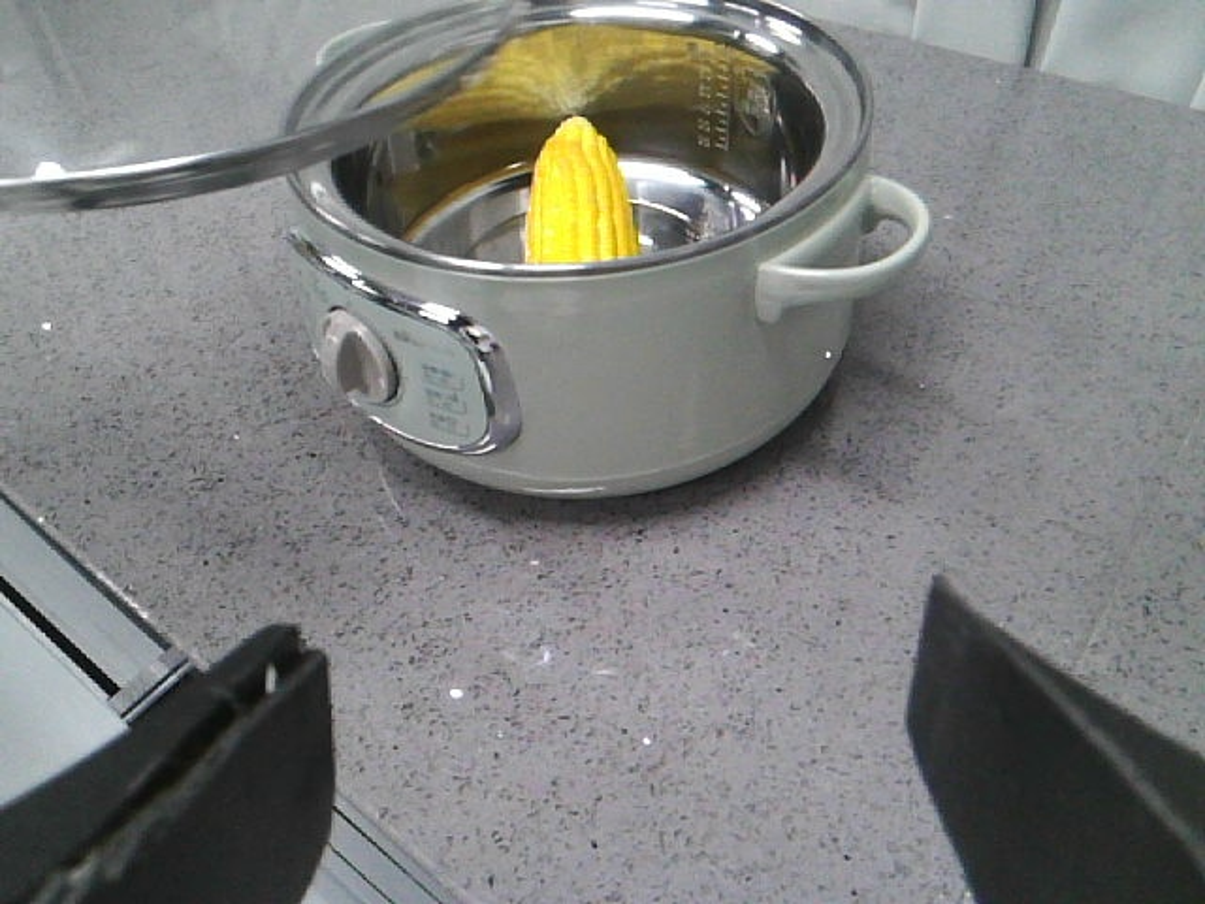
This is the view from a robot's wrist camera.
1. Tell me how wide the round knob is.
approximately 0.040 meters
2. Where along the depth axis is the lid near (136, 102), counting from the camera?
approximately 0.705 meters
